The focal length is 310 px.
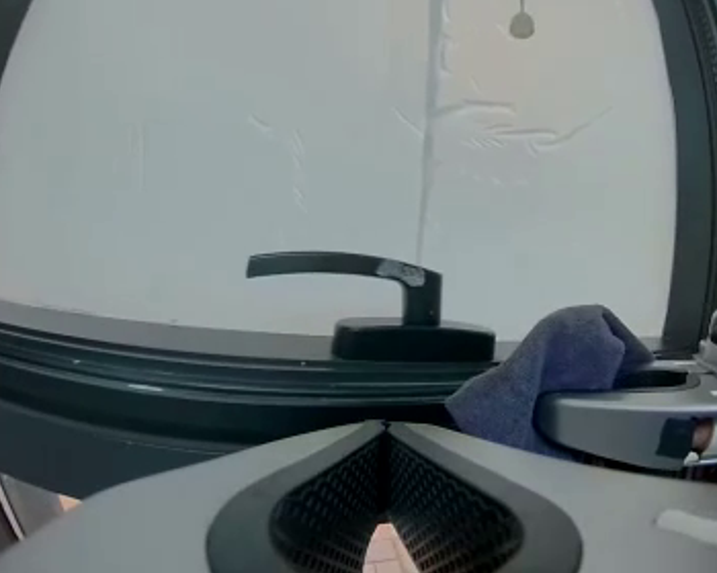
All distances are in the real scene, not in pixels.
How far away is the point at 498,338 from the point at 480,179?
146 millimetres

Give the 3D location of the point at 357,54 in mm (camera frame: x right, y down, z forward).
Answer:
(-3, -188, 214)

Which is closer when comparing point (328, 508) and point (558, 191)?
point (328, 508)

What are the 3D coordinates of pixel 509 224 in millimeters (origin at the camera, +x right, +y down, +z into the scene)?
(134, -56, 255)

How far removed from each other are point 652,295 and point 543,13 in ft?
1.215

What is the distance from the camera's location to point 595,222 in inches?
10.74

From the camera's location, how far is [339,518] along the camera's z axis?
82 mm

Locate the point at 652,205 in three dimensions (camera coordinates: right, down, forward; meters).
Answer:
(0.371, -0.102, 0.289)

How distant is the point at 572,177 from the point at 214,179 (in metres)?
0.328

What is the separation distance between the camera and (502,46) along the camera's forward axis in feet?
0.762

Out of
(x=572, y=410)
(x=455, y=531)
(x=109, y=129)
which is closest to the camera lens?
(x=455, y=531)

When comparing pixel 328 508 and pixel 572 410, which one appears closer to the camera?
pixel 328 508

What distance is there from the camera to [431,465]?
0.266 ft

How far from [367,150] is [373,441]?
0.203 m

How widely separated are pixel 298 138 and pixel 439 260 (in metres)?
0.147

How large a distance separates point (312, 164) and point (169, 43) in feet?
0.523

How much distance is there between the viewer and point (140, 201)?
7.99 inches

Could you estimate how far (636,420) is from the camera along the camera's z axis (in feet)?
0.338

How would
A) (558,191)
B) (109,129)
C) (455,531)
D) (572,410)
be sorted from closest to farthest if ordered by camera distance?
(455,531), (572,410), (109,129), (558,191)

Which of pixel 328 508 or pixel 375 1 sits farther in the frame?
pixel 375 1

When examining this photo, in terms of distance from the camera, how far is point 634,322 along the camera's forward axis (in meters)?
0.303

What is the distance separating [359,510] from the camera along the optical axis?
0.090 metres

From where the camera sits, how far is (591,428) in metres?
0.119
